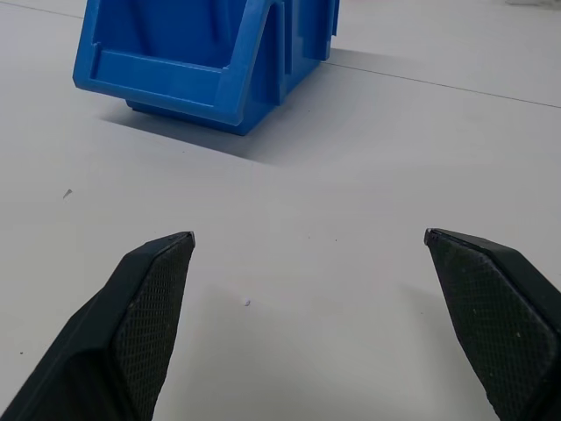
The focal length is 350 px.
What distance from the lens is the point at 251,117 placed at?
21.7 cm

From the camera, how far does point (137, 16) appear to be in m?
0.231

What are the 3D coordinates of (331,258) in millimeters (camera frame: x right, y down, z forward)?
(24, 21, 150)

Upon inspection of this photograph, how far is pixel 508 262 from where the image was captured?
7.2 cm

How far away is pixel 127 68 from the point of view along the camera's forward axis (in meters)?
0.204

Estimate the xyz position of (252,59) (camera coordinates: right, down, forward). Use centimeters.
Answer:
(-1.3, -7.9, 18.0)

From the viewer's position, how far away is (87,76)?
211 mm

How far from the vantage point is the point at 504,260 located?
0.240ft

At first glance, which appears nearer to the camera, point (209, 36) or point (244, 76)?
point (244, 76)

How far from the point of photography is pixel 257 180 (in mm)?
192

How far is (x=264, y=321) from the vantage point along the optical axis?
0.412ft

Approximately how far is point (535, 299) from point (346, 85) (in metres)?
0.239

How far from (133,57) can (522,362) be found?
0.226 m

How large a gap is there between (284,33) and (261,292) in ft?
0.501

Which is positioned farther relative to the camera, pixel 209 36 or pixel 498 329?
pixel 209 36

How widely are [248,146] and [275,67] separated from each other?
0.050 m

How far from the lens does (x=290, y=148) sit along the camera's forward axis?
21.2 cm

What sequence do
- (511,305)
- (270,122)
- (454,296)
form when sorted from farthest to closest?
(270,122) > (454,296) > (511,305)

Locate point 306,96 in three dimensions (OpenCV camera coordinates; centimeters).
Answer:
(2.2, -8.6, 25.9)

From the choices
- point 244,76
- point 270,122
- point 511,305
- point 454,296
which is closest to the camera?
point 511,305

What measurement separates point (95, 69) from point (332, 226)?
0.174 metres

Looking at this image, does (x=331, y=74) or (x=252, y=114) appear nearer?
(x=252, y=114)

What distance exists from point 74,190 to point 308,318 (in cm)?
14.6
